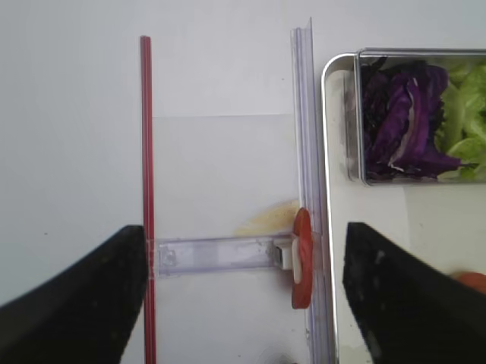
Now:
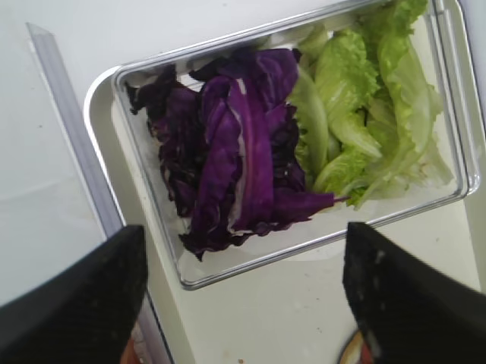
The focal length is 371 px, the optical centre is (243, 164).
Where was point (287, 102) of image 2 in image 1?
[439, 98]
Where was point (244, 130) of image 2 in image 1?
[415, 105]
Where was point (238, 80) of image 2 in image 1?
[413, 78]
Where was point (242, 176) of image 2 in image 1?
[408, 132]
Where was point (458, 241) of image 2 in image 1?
out of view
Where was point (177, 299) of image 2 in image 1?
[330, 214]
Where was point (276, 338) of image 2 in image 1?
hidden
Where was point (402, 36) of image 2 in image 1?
out of view
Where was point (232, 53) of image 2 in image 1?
[412, 63]
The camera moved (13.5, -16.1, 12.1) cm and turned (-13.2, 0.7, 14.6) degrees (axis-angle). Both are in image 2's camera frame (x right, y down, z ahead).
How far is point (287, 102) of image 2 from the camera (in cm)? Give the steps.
Match in image 1: (439, 98)
Lens distortion: small
Without the rotation = (439, 98) rotated by (13.2, -0.7, -14.6) degrees = (414, -47)
Disparity in y = -47 - 102 = -149 px
Pixels from centre = -47 - 164 = -211 px
Depth = (focal length · move down - pixels from centre · move ahead) / disparity = (371 · (-16.1) - (-211) · 12.1) / (-149) = (-5973.1 - (-2553.1)) / (-149) = -3420 / (-149) = 23.0 cm
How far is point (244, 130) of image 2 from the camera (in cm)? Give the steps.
Match in image 1: (415, 105)
Lens distortion: small
Without the rotation = (415, 105) rotated by (13.2, -0.7, -14.6) degrees = (390, -32)
Disparity in y = -32 - 130 = -162 px
Pixels from centre = -32 - 164 = -196 px
Depth = (focal length · move down - pixels from centre · move ahead) / disparity = (371 · (-16.1) - (-196) · 12.1) / (-162) = (-5973.1 - (-2371.6)) / (-162) = -3601.5 / (-162) = 22.2 cm
